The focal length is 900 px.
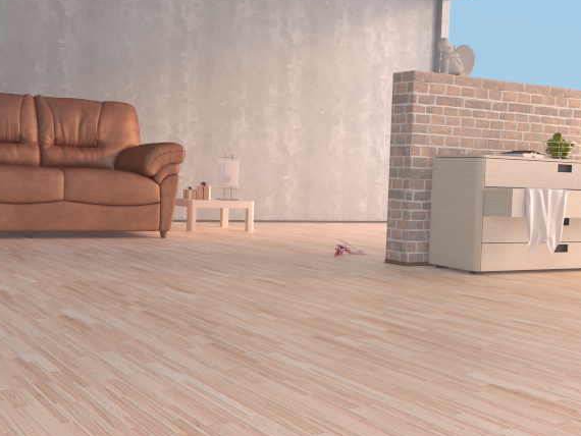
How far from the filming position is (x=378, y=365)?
2.32 metres

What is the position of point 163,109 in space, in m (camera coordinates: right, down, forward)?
(-1.10, -0.95, 8.01)

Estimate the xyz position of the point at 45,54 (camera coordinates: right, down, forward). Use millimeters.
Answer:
(-1973, -1324, 7516)

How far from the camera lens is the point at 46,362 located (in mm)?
2270

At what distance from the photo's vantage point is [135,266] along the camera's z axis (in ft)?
14.6

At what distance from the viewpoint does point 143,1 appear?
7.87 meters

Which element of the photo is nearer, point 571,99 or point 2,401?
point 2,401

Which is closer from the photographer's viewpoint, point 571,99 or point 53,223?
point 571,99

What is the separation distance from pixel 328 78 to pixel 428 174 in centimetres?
405

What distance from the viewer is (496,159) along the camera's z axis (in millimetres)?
4538

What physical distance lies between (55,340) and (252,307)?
0.87m

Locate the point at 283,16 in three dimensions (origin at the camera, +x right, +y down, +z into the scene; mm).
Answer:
(-57, -1884, 8505)

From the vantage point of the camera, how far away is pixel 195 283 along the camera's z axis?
3863 mm

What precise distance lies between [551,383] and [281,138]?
6.57 metres

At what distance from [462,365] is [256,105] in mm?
6302

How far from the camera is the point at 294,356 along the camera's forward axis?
2.41 m

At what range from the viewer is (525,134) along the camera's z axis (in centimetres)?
522

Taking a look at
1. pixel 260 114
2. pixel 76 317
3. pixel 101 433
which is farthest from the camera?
pixel 260 114

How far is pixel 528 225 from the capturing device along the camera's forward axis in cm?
436

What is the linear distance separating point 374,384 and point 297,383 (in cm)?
18

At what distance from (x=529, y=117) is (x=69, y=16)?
4121mm

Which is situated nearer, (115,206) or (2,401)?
(2,401)

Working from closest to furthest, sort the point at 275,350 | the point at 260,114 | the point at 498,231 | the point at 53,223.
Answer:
the point at 275,350
the point at 498,231
the point at 53,223
the point at 260,114
